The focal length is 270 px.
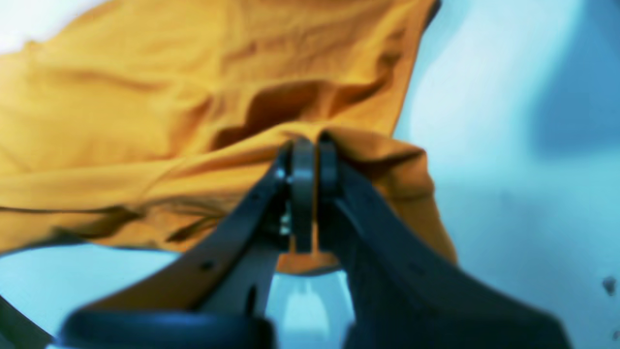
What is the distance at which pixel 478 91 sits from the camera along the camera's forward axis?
0.166 metres

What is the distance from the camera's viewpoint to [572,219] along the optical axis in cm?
15.0

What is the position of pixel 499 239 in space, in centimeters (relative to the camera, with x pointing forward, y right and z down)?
(16.0, 11.4, 3.9)

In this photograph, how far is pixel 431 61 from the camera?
0.174m

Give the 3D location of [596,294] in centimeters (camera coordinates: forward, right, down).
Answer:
(14.6, 16.1, 6.7)

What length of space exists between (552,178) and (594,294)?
0.224 ft

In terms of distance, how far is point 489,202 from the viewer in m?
0.162

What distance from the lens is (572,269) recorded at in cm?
14.9

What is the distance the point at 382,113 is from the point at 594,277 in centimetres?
15.1

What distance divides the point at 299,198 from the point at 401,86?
0.121 m

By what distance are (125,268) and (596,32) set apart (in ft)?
1.212

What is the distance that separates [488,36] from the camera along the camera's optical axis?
166 millimetres

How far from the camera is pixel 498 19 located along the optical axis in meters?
0.165

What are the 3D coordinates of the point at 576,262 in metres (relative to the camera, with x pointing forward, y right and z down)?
(0.149, 0.152, 0.050)

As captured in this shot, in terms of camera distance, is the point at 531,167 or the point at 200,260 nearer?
the point at 200,260

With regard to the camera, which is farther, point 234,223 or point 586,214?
point 586,214

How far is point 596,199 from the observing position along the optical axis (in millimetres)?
147

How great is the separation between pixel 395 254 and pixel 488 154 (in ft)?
0.460

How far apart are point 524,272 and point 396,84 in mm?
137

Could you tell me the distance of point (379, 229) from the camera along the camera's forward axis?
70mm

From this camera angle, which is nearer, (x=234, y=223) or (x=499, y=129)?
(x=234, y=223)
